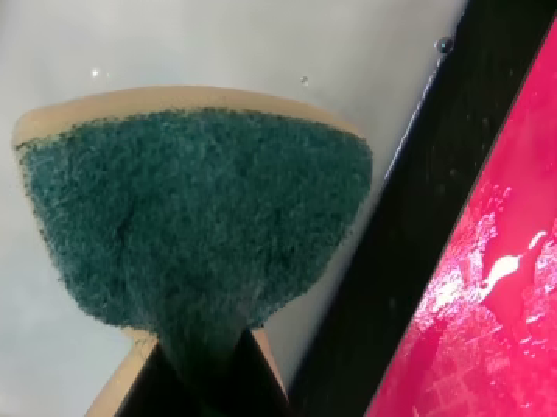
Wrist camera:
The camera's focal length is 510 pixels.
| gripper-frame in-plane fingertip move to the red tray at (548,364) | 15.7 cm to the right / 10.6 cm down |
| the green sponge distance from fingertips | 3.1 cm |
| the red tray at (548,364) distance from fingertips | 21.4 cm |
